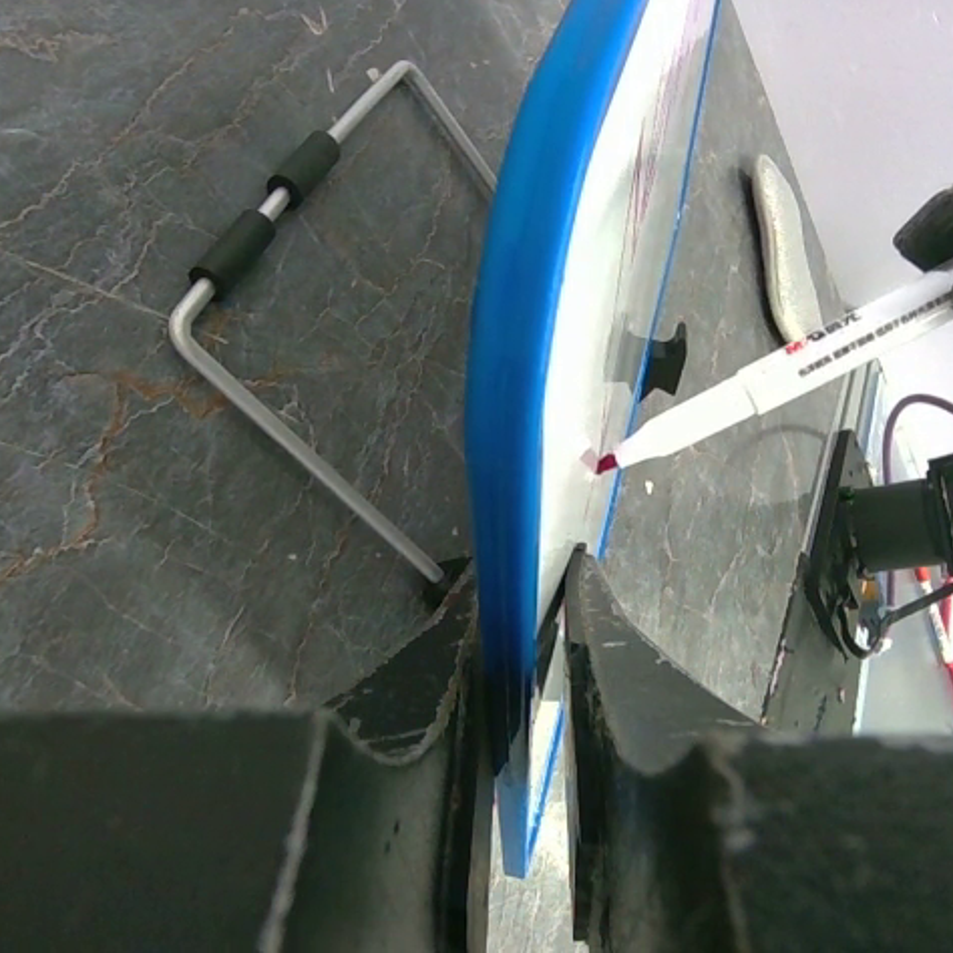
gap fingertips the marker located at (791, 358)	6.6 cm
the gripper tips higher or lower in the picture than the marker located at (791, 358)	lower
